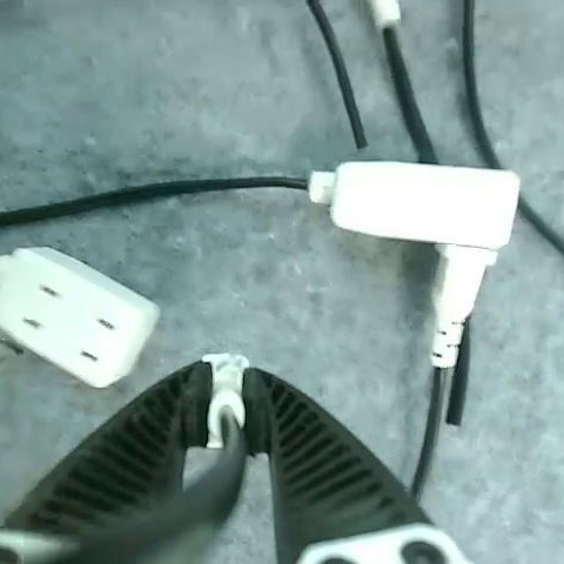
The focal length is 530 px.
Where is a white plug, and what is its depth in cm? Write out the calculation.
Pixel: (82, 322)
Opposite edges: (39, 355), (89, 267)
Apparent span = √((89 - 39)² + (355 - 267)²) = 101 px
Real span ≈ 3.2 cm
Depth = focal length · real span / apparent span = 530 · 3.2 / 101 = 16.8 cm
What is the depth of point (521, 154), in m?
0.170
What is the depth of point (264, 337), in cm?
18.3
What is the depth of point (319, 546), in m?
0.077
